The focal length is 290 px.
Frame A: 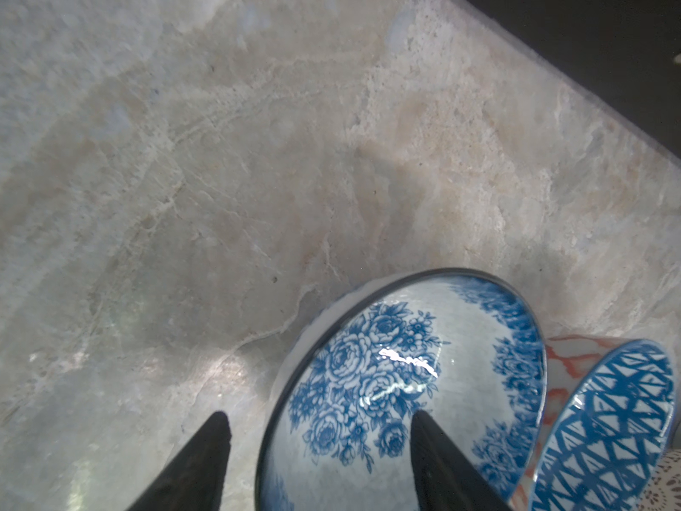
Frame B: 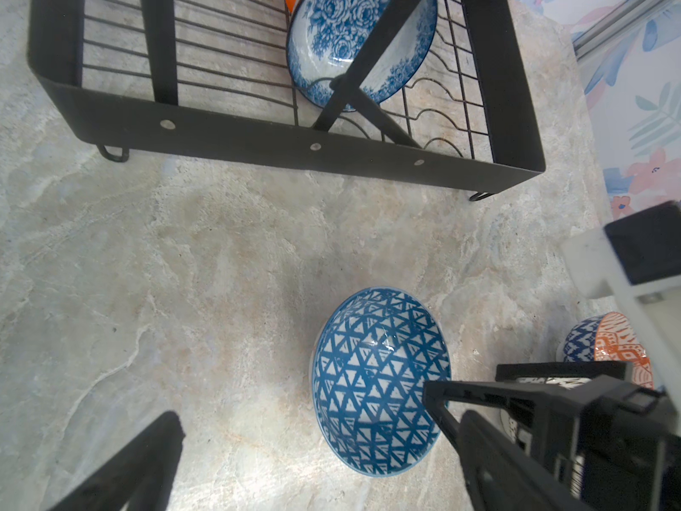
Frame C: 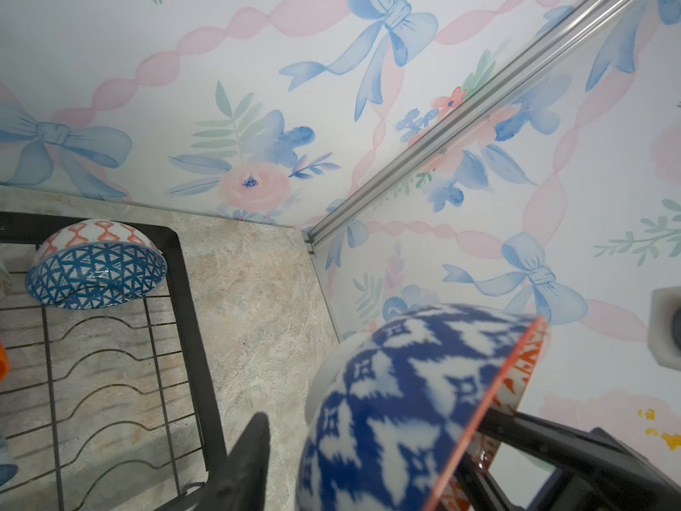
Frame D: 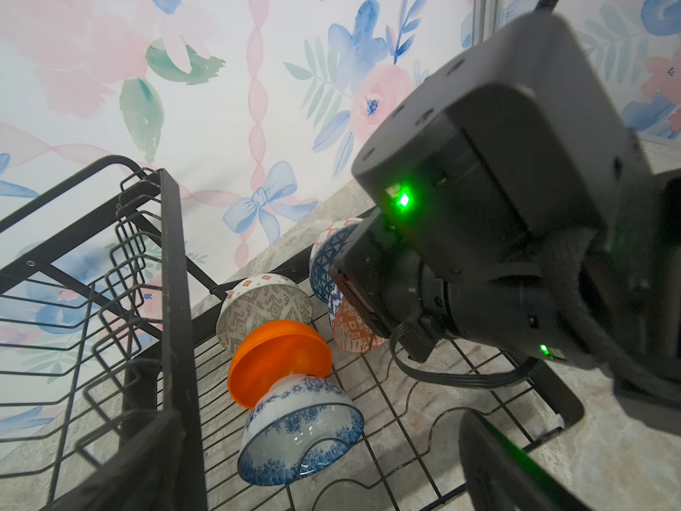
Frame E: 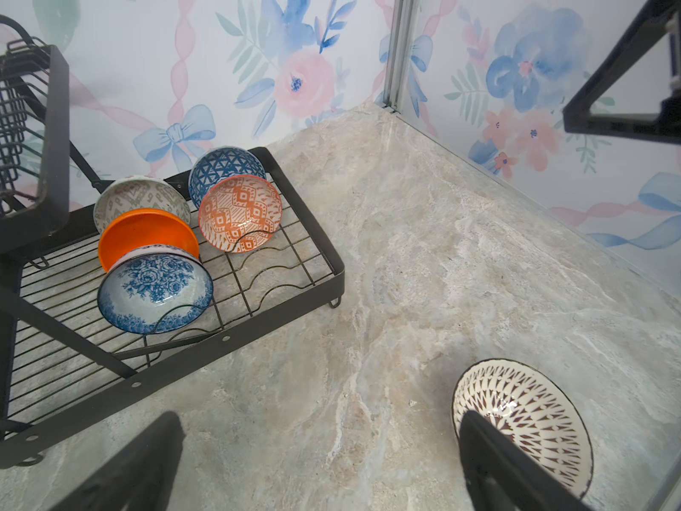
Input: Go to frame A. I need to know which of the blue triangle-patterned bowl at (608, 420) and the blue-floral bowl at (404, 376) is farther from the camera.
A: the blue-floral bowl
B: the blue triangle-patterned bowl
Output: B
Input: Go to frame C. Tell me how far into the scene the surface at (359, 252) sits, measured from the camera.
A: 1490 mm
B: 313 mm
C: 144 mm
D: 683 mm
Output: D
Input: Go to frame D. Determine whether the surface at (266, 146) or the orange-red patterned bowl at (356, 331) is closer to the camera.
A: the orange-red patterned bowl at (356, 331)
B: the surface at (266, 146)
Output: A
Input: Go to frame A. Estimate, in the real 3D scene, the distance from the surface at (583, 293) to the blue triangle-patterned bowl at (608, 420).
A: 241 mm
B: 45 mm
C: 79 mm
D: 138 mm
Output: C
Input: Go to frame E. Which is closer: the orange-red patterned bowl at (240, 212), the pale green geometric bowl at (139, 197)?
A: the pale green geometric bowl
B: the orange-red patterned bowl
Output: A
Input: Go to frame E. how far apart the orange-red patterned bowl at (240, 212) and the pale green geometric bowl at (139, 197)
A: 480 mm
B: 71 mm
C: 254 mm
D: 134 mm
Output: D
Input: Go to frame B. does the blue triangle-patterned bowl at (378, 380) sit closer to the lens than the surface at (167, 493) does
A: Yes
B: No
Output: B
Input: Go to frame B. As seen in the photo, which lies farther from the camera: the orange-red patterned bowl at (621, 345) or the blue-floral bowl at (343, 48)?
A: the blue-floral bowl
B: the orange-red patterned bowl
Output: B
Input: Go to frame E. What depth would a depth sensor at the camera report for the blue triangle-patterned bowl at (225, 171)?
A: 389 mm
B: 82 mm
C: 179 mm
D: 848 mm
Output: A
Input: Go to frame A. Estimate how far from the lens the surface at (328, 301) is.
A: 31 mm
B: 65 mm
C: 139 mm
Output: C
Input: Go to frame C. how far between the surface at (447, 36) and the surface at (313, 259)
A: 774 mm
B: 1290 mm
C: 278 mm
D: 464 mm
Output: D
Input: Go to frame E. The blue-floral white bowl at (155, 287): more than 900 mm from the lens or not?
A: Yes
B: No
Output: B
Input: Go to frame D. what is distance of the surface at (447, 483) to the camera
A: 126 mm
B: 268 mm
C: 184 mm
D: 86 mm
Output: B
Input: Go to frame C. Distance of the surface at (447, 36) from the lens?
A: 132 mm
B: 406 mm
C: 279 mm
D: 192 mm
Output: B
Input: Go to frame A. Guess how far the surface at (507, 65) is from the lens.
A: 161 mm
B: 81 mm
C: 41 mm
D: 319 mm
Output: A
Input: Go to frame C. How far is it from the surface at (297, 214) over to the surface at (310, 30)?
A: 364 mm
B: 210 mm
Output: A
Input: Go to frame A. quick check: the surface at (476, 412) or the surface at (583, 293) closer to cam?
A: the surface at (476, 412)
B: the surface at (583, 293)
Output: A
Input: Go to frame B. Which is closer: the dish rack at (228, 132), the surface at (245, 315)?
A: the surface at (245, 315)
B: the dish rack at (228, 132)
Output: B
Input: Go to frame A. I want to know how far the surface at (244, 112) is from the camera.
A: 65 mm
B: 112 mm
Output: B
